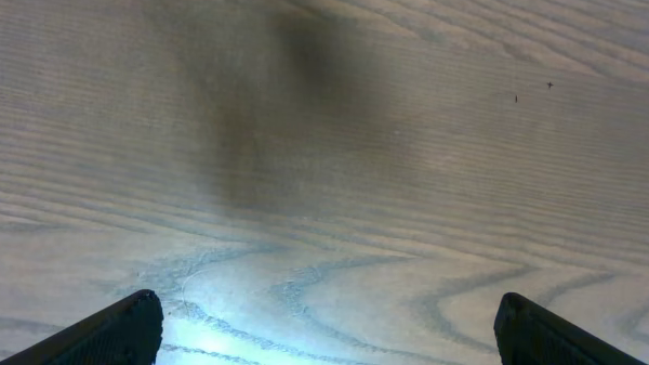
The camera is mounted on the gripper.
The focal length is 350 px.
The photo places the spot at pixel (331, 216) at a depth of 269 mm.
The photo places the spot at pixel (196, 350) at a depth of 244 mm.
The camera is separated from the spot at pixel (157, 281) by 243 mm.
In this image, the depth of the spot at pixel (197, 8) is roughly 263 mm.
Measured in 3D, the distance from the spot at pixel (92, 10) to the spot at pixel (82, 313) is 212 mm.
